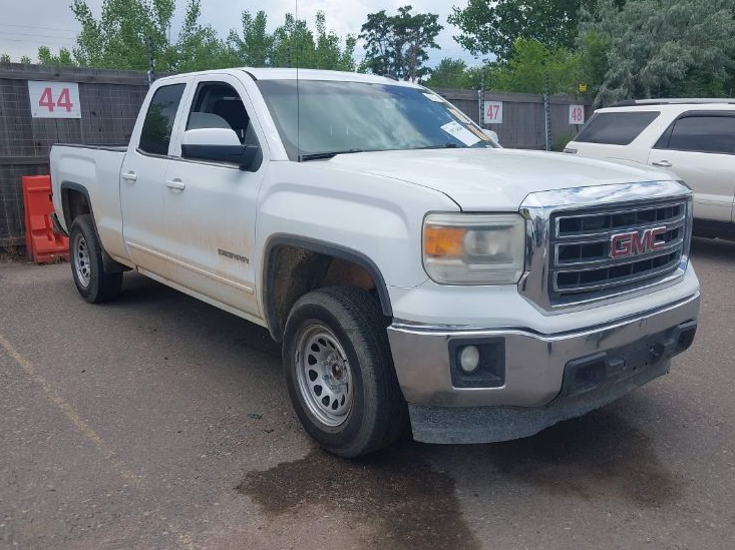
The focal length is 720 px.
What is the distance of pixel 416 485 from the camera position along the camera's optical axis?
3.60 m

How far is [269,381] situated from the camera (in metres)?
4.99

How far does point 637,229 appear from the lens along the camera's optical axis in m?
3.57

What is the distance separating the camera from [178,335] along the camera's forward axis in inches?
237

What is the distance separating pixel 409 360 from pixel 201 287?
87.0 inches

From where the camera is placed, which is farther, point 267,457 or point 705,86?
point 705,86

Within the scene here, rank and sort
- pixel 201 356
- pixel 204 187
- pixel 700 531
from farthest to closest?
pixel 201 356 → pixel 204 187 → pixel 700 531

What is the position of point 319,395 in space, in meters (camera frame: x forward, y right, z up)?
(3.90, -0.26, -0.65)

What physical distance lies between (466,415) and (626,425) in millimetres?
1375

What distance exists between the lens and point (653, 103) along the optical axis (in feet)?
32.1

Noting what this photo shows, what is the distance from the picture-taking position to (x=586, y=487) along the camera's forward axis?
3.55m

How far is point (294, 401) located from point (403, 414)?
733mm

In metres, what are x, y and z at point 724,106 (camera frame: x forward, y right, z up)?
(8.93, 4.41, 2.08)

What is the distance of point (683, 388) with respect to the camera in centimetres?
479

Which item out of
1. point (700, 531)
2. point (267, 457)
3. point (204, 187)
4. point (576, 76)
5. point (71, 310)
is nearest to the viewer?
point (700, 531)

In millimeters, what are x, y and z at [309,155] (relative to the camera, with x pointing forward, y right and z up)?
(4116, -331, 680)

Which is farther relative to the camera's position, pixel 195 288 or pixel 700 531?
pixel 195 288

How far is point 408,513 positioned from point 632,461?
50.9 inches

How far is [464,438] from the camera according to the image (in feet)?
10.9

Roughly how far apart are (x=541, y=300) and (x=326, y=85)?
232 cm

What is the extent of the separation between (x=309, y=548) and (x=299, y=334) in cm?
119

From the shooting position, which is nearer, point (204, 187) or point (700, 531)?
point (700, 531)

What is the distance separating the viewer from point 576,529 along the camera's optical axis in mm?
3183
